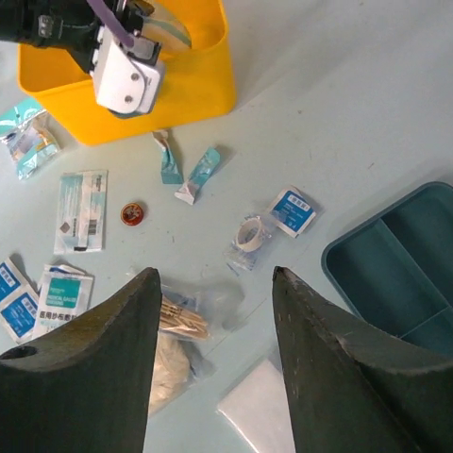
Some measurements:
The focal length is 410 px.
[request] Once the photo is flipped left to right, which side of the frame holds the long white packet at x=80, y=210, right or left?
[reply] right
[request] Which side of the blue-labelled packet at x=293, y=210 would I tap, right or left as seen in the image, to move it closer to the long white packet at x=80, y=210?
[reply] right
